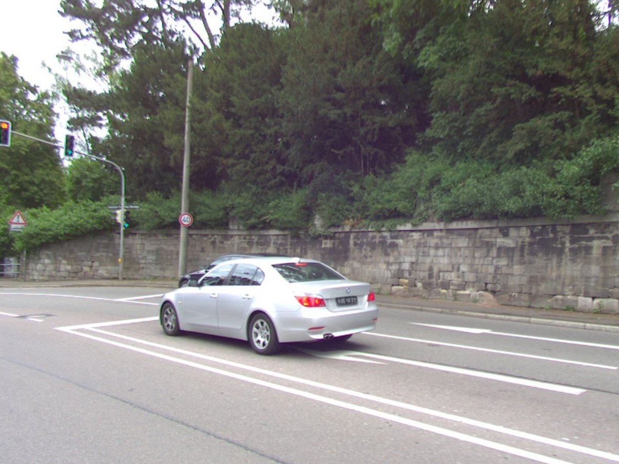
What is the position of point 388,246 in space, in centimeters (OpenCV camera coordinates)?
(253, 45, 1624)

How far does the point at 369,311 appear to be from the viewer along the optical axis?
7.92 m

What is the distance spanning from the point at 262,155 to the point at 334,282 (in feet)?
48.7

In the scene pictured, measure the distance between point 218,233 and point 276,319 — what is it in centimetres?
1713

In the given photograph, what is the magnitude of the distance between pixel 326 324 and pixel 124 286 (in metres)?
18.2

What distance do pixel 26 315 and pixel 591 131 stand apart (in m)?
14.9

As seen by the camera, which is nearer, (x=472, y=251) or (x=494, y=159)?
(x=472, y=251)

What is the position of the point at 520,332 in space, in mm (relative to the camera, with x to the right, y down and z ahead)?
(4004, 1857, 9362)

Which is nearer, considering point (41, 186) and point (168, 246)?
point (168, 246)

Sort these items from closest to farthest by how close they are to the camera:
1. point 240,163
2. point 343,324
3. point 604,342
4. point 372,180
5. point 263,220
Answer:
point 343,324, point 604,342, point 372,180, point 263,220, point 240,163

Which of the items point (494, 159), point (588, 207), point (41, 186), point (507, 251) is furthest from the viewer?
point (41, 186)

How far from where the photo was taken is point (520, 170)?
12.9 metres

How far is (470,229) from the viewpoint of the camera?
13767mm

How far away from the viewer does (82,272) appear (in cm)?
2726

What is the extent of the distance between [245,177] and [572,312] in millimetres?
15494

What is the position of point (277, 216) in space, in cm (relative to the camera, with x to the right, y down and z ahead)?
(-123, -57, 2086)

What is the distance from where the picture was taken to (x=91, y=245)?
27.3m

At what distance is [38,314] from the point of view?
14.7 meters

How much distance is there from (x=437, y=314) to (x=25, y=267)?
80.9ft

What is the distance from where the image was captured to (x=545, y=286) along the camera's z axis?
38.9 ft

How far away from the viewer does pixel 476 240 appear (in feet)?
44.5

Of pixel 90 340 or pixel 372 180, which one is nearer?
pixel 90 340

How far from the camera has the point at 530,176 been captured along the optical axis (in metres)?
12.1
